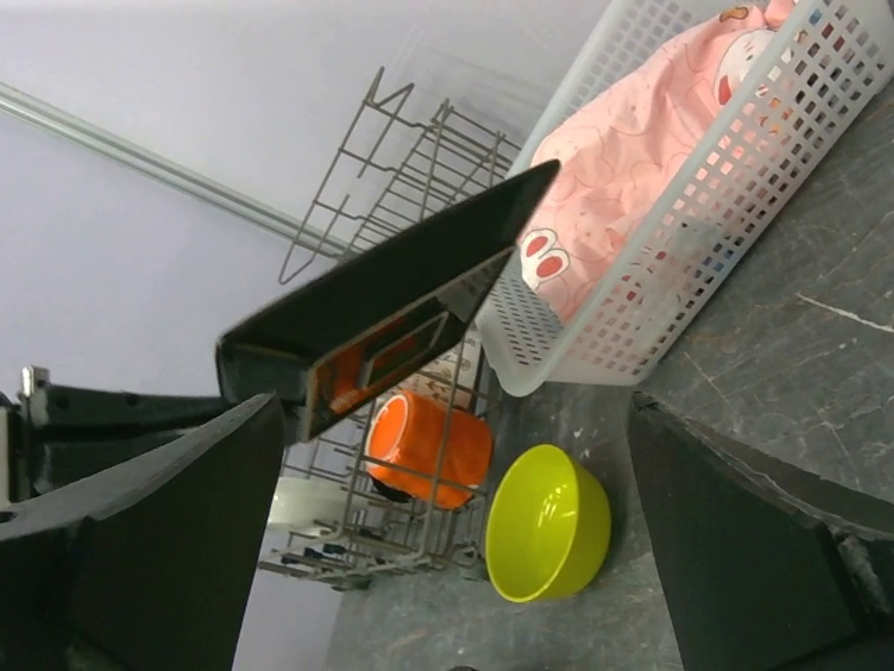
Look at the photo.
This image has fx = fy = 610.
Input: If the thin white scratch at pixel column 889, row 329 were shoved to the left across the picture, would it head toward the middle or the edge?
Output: the middle
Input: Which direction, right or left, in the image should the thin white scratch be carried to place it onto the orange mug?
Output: left
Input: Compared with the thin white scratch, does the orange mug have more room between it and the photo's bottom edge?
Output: no
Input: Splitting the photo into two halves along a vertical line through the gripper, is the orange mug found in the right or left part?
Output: left
